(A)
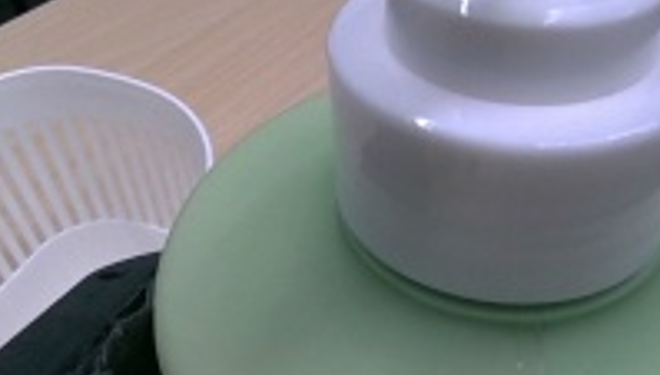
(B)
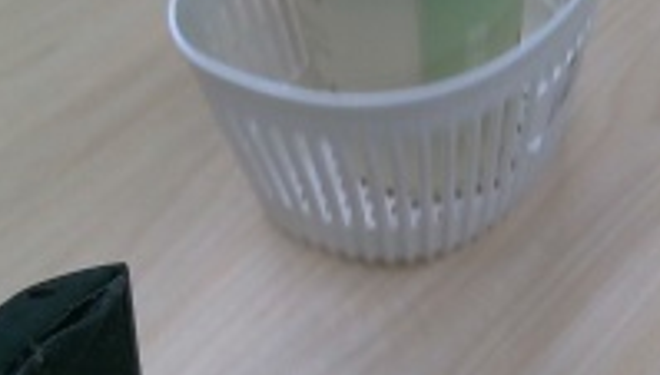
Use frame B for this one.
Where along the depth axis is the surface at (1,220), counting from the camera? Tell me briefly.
About 12.5 inches from the camera.
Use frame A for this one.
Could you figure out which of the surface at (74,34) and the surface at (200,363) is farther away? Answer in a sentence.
The surface at (74,34) lies farther out.
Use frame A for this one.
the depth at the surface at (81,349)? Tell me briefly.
Around 3.0 inches.
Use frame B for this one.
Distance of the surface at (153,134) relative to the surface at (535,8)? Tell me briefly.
Looks like 6.8 inches.
